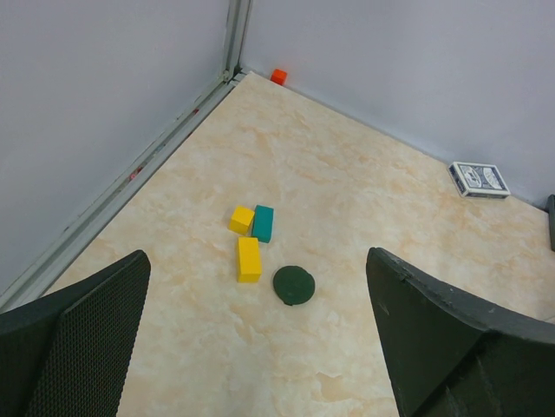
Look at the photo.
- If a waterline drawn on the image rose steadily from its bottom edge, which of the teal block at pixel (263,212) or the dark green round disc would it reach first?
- The dark green round disc.
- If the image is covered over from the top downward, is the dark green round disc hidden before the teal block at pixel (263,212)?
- No.
